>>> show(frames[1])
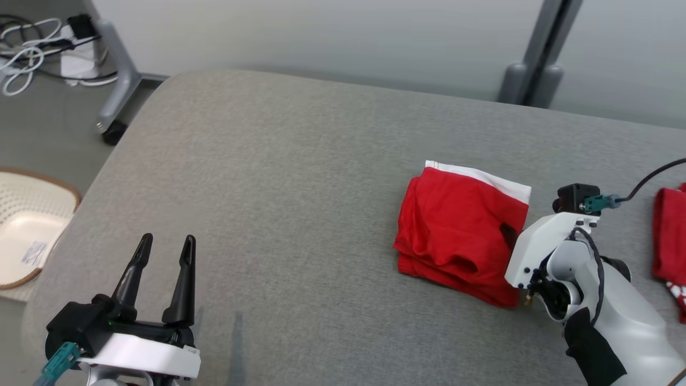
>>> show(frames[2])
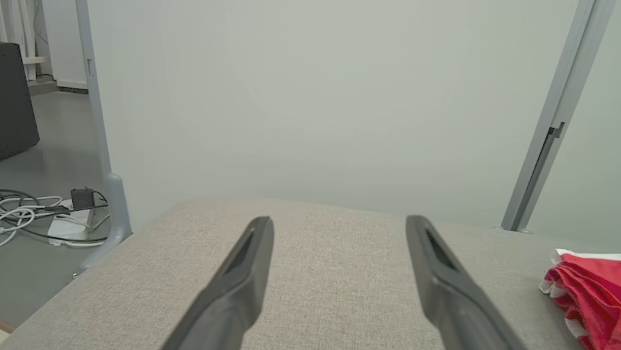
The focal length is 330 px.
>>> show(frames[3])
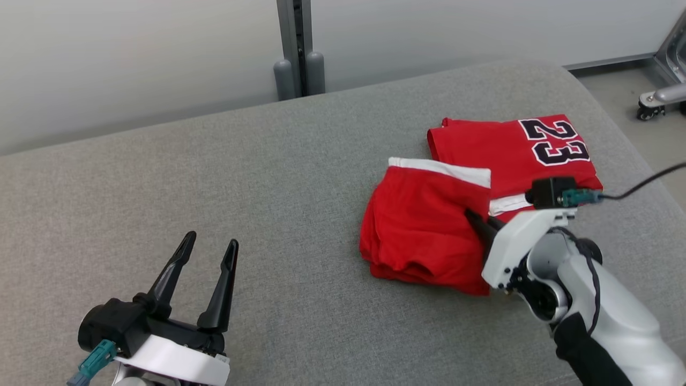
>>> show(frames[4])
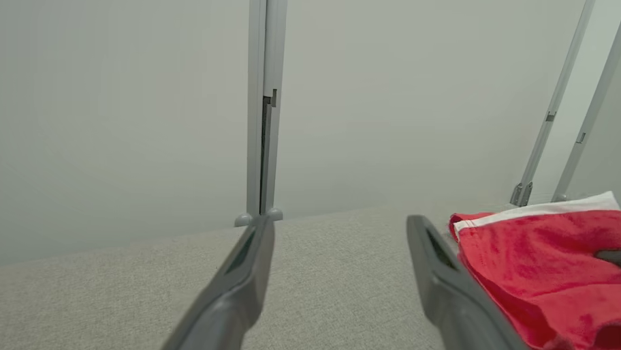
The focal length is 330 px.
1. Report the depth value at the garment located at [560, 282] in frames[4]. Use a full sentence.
The distance from the camera to the garment located at [560, 282] in frames[4] comes out to 24.8 centimeters.
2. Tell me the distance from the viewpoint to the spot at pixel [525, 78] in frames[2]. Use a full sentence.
The z-distance from the camera to the spot at pixel [525, 78] in frames[2] is 64.3 centimeters.
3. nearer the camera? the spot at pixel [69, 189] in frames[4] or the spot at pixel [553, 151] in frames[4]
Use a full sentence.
For the spot at pixel [69, 189] in frames[4] versus the spot at pixel [553, 151] in frames[4], closer to the camera is the spot at pixel [69, 189] in frames[4].
